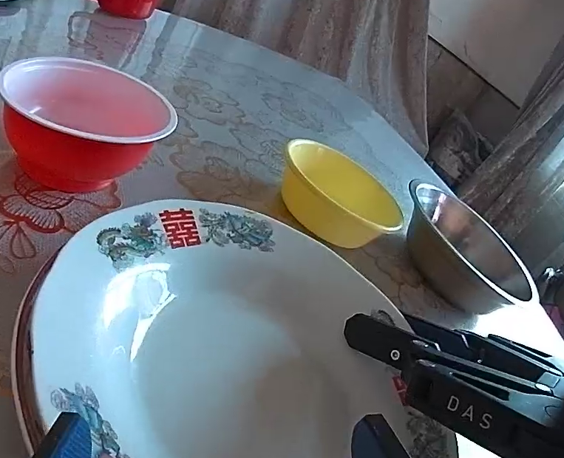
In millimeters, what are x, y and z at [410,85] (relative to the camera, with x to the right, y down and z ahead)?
(624, -696, 2049)

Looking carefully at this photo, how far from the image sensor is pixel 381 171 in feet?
1.979

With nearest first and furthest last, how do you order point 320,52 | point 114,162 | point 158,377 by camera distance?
point 158,377 → point 114,162 → point 320,52

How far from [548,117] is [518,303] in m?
2.276

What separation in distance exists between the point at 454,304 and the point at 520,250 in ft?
7.384

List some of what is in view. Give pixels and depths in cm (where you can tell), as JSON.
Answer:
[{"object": "steel bowl", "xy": [468, 255]}, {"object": "red-rimmed plate", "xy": [18, 351], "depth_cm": 12.7}, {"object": "red bowl", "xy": [83, 137], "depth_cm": 21.1}, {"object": "yellow bowl", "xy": [338, 196]}]

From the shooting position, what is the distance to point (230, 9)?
5.656 ft

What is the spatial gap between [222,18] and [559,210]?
194.9 centimetres

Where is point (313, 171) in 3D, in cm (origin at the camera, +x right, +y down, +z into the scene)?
(2.9, -5.2, 41.0)

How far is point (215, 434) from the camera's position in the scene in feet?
0.567

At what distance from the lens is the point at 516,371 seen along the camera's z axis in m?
0.203

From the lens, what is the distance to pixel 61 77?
10.78 inches

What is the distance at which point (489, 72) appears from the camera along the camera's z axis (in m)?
2.607

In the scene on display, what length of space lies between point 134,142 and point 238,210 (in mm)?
68

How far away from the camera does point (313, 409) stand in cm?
20.8

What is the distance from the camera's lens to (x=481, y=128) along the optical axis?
2.733 metres

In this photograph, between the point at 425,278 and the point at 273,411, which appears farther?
the point at 425,278

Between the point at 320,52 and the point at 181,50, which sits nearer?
the point at 181,50
